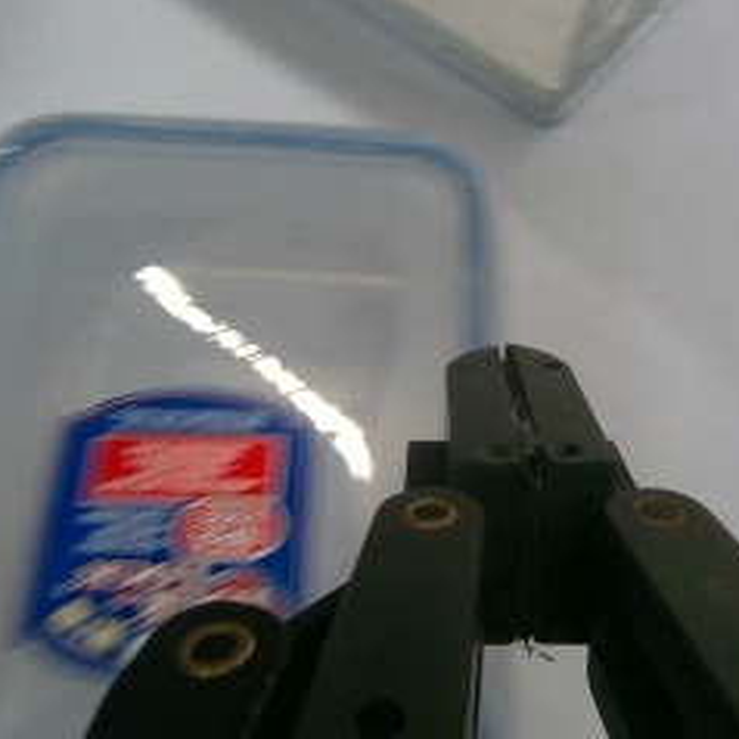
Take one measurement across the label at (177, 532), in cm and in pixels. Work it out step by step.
Physical size ≈ 7.2 cm
Opposite edges: (46, 525), (301, 540)
Apparent size = √((301 - 46)² + (540 - 525)²) = 255 px
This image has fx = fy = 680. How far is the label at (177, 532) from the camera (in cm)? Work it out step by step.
Distance = focal length × physical size / apparent size = 680 × 7.2 / 255 = 19.2 cm
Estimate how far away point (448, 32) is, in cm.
25.9
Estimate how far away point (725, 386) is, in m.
0.228
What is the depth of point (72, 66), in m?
0.256
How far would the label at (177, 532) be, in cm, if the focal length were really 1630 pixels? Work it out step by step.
Distance = focal length × physical size / apparent size = 1630 × 7.2 / 255 = 46.0 cm
